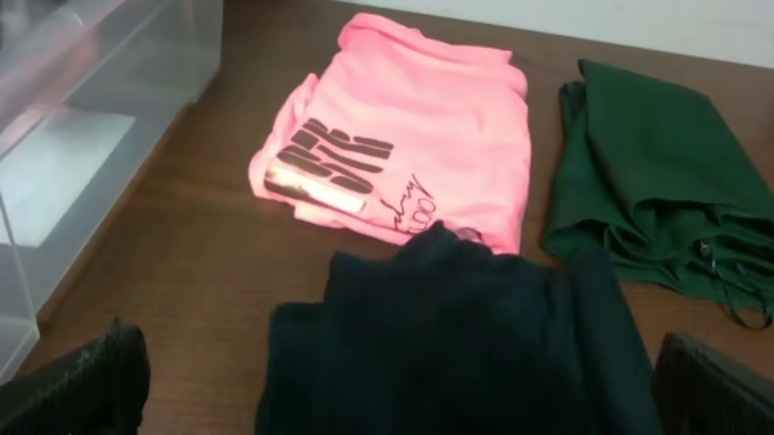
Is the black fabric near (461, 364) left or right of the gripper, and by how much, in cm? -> It's 2.9 cm to the right.
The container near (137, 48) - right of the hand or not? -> No.
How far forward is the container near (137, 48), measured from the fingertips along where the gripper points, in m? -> Around 0.207 m forward.
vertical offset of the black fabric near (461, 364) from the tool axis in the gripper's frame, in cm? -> It's 10.7 cm down.
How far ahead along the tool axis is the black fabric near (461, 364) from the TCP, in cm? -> 11.3 cm along the approach axis.
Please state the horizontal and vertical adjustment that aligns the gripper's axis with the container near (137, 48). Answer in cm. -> It's 14.2 cm to the left and 2.2 cm up in the gripper's frame.
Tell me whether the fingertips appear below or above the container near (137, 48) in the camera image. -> In the camera image, the fingertips are below the container near (137, 48).
